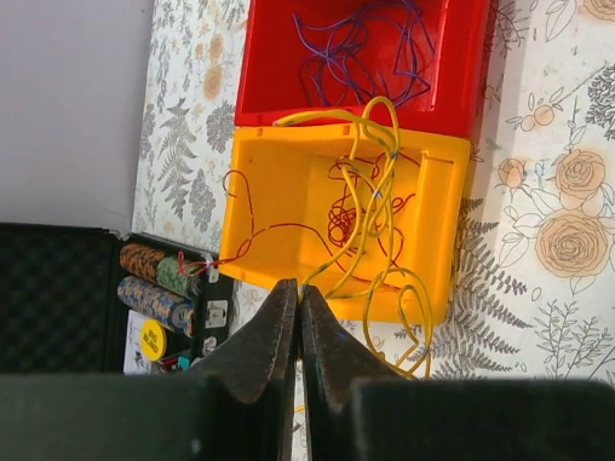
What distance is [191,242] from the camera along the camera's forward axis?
0.575 m

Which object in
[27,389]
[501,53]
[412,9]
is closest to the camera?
[27,389]

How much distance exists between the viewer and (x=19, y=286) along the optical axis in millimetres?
570

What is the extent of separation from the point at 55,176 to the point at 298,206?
37.7 centimetres

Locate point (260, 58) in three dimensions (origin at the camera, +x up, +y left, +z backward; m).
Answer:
(0.138, 0.038, -0.382)

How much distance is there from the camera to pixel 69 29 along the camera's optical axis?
24.00 inches

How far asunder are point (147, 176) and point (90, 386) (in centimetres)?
67.5

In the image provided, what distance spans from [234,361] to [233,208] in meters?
0.305

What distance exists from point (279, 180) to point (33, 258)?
36.2cm

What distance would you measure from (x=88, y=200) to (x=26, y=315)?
170 mm

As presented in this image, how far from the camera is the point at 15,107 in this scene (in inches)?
22.66

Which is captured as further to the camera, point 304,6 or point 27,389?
point 304,6

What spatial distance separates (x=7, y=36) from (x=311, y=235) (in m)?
0.454

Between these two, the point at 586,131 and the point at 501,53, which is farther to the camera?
the point at 501,53

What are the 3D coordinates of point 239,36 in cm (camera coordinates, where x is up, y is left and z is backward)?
(21.3, 7.5, -52.3)

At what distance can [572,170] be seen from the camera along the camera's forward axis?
278mm

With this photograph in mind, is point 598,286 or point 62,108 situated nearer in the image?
point 598,286

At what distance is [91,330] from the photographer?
24.78 inches

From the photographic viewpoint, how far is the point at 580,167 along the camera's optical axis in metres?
0.274

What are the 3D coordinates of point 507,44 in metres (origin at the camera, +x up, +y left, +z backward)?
(0.121, -0.130, -0.308)

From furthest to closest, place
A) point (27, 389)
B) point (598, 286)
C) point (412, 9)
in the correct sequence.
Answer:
1. point (412, 9)
2. point (598, 286)
3. point (27, 389)

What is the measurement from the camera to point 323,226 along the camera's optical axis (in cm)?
41.5

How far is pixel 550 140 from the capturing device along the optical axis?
28.7cm
